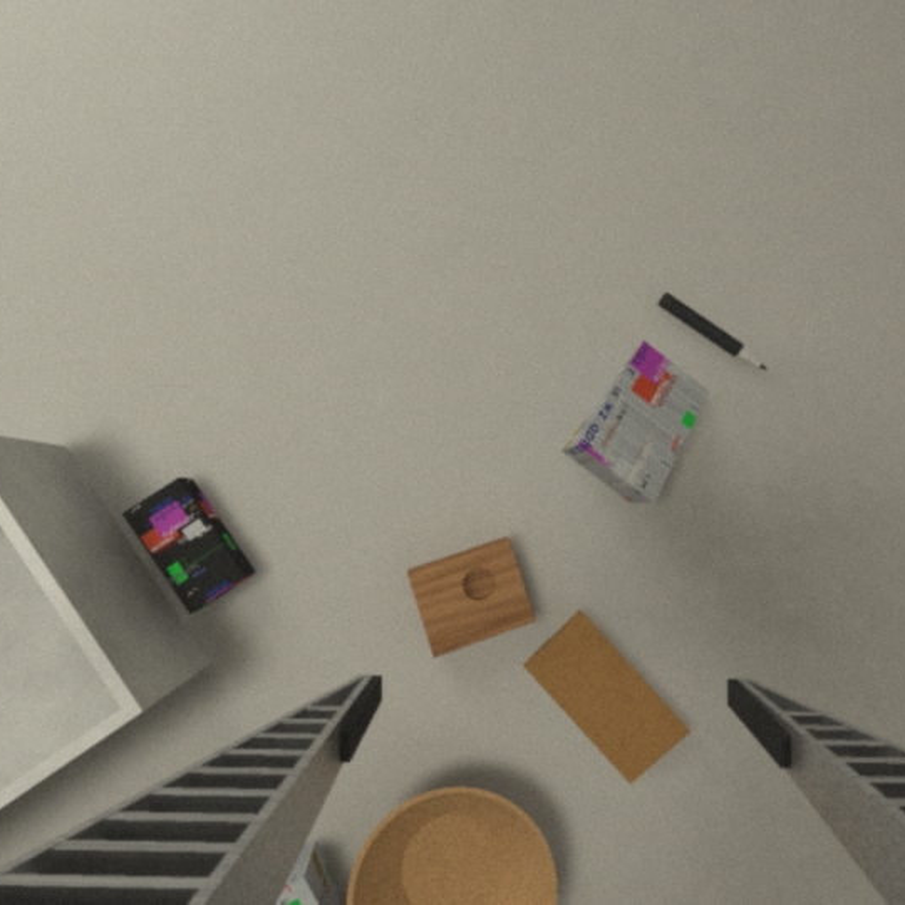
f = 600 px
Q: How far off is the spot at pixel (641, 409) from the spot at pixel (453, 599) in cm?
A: ~17.1 centimeters.
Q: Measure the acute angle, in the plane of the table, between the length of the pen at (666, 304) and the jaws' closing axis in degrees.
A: ~33°.
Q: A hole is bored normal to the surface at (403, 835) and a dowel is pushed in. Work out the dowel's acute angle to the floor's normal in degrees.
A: ~44°.
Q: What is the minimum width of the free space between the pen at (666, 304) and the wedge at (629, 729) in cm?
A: ~20.5 centimeters.
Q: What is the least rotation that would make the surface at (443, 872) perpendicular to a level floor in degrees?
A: ~90°.
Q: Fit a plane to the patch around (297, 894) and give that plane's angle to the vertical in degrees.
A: ~76°.
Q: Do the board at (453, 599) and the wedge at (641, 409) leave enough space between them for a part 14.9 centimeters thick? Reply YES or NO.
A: NO.
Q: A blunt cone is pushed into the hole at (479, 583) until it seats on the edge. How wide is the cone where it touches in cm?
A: ~2.1 centimeters.
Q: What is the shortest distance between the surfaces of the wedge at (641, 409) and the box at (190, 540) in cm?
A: ~21.2 centimeters.
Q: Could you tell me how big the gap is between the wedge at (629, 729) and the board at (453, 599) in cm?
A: ~1.9 centimeters.
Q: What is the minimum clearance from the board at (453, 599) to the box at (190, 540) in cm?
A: ~9.5 centimeters.
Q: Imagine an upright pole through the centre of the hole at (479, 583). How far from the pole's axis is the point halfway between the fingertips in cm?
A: ~0.4 centimeters.
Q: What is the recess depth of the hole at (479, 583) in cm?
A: ~0.8 centimeters.
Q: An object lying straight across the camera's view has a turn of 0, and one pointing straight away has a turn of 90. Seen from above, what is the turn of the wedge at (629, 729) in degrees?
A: ~48°.
